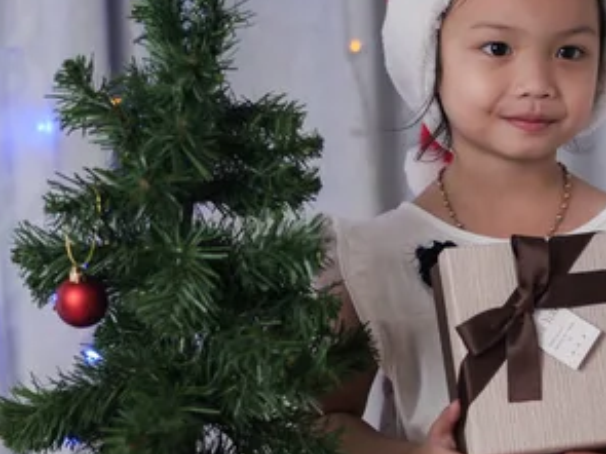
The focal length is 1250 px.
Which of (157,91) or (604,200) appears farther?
(604,200)

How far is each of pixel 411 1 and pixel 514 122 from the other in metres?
0.16

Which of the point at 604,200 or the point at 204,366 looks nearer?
the point at 204,366

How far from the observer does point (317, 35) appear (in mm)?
2051

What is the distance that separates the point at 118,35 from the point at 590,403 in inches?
47.7

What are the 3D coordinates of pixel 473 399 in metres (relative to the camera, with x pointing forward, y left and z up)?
(1.00, -0.14, -0.14)

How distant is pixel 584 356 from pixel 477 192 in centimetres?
29

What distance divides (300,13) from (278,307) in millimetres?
1238

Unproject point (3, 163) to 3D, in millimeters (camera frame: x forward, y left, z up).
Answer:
(1952, 470, 100)

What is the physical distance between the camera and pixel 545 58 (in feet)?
3.80

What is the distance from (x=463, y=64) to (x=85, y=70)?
416 mm

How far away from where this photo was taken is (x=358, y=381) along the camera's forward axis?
4.09 feet

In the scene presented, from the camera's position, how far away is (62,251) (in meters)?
0.88

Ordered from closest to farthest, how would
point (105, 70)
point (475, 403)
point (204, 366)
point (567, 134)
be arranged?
point (204, 366)
point (475, 403)
point (567, 134)
point (105, 70)

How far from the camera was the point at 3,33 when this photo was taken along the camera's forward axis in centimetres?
196

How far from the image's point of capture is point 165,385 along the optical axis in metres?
0.83

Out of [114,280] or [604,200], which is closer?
[114,280]

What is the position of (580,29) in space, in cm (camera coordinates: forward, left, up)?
(117, -26, 18)

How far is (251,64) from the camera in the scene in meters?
2.05

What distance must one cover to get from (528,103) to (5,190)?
105 centimetres

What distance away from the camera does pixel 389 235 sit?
1.25 meters

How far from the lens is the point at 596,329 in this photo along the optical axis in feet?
3.33

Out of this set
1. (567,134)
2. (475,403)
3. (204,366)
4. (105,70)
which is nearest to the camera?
(204,366)
